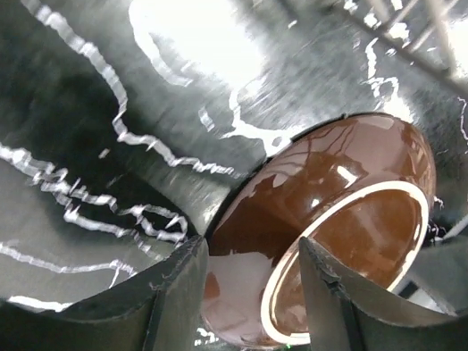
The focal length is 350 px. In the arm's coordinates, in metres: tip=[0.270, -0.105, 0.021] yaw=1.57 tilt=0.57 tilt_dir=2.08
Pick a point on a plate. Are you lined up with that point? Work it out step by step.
Plate: at (251, 249)
Where the gripper would land: (252, 244)
Offset right in the picture ~ -0.001 m
Offset up in the picture ~ -0.002 m
Picture right, in the arm's axes = (cos(yaw), sin(yaw)) = (cos(1.57), sin(1.57)) = (0.001, 1.000)
Picture up, in the arm's axes = (-sin(yaw), cos(yaw)) = (-1.000, 0.001)
Move = offset right * picture right + offset up * picture up = -0.001 * (0.001, 1.000) + (-0.002) * (-1.000, 0.001) = (0.002, -0.001) m
Goal = tip + move = (0.270, -0.105) + (0.002, -0.001) = (0.272, -0.106) m
Distance to move = sqrt(0.002**2 + (-0.001)**2) = 0.002 m
Lined up (within 0.02 m)? 0.002 < 0.02, so yes
